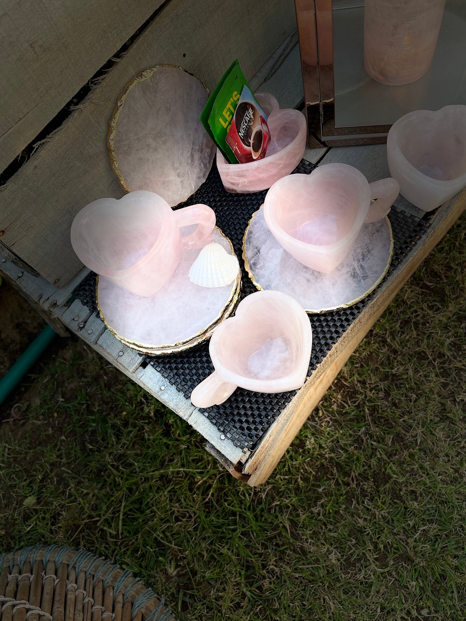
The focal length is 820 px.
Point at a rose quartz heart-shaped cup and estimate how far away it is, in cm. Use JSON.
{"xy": [138, 238], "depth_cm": 72.3}
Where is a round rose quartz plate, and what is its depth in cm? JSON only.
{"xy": [312, 280], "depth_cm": 72.0}
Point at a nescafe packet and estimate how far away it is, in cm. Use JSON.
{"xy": [235, 119], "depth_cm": 74.2}
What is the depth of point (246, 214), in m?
0.772
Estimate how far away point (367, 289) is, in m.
0.711
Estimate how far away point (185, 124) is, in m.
0.771
